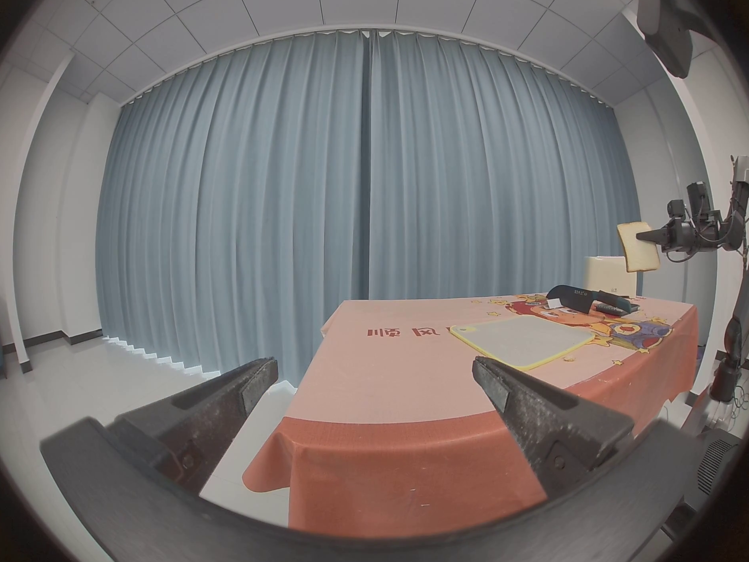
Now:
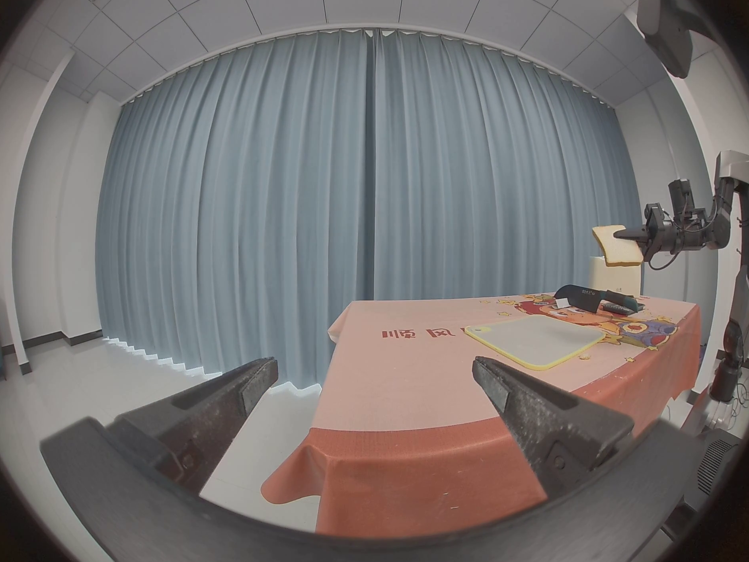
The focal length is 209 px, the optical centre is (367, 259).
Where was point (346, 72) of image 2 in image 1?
[343, 73]
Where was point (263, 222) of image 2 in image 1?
[260, 222]
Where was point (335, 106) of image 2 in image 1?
[331, 108]
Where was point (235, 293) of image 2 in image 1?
[232, 292]
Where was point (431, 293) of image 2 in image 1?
[426, 293]
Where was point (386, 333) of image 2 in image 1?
[371, 332]
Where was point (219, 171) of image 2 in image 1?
[217, 172]
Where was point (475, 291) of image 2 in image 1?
[471, 291]
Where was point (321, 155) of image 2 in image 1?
[317, 156]
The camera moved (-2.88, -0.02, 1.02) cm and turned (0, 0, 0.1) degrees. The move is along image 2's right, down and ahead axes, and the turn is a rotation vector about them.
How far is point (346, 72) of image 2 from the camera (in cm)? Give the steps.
In image 1: (343, 73)
Lens distortion: too large to triangulate
Depth by eye ≈ 119.1 cm
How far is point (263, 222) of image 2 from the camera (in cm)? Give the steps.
In image 1: (260, 222)
Lens distortion: too large to triangulate
Depth by eye ≈ 118.3 cm
